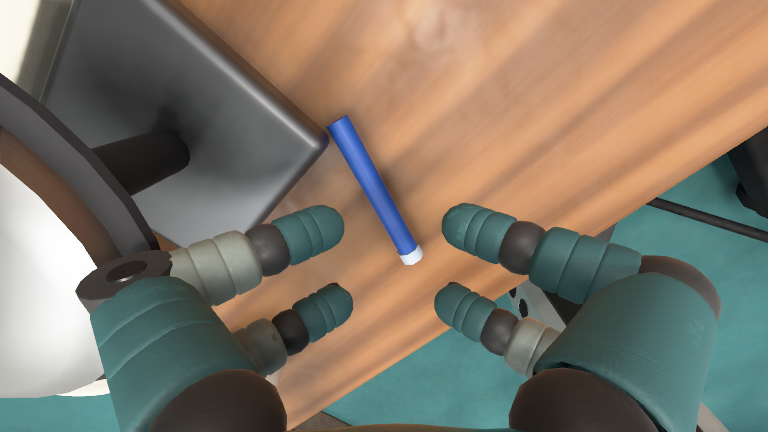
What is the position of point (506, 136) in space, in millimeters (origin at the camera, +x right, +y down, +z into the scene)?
(84, -55, 195)

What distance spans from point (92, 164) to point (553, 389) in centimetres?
10.8

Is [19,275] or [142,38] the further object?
[142,38]

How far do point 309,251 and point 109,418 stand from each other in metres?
2.955

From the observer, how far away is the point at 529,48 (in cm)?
17.0

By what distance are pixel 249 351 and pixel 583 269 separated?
98mm

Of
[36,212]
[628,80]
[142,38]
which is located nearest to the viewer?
[36,212]

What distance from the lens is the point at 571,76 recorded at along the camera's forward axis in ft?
0.579

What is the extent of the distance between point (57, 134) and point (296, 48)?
0.136 meters

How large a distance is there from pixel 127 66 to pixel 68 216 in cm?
13.1

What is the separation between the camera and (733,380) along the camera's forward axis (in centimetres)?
163.9

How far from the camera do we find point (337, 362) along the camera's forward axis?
0.314 metres

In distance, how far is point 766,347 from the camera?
1.501m

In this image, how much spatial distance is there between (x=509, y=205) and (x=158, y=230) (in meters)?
0.259

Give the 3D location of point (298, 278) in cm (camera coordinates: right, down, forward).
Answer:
(-7.8, 5.7, 25.7)

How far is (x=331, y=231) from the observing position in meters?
0.091

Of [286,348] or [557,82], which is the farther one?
[557,82]

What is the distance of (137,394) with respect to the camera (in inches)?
1.61

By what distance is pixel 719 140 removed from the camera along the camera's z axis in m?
0.194

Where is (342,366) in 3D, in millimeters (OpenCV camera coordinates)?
(-46, 168, 317)

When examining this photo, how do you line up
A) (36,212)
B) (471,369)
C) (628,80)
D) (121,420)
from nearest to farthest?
(121,420) → (36,212) → (628,80) → (471,369)

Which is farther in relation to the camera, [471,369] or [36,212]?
[471,369]

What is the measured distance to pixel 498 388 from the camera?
1.709 metres
